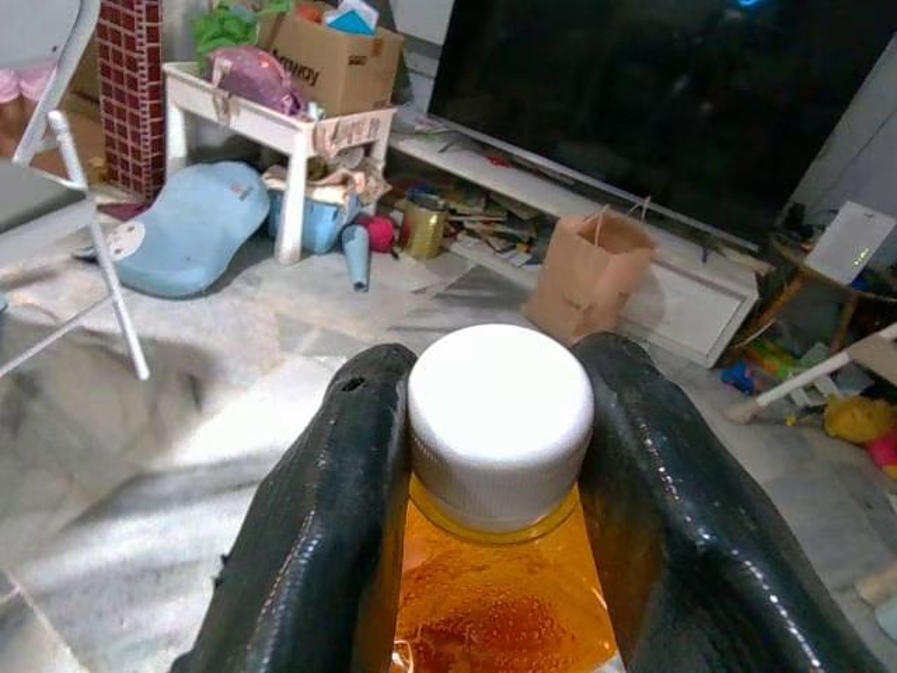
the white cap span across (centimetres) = 2.4
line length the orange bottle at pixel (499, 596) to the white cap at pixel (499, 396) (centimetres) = 3.8
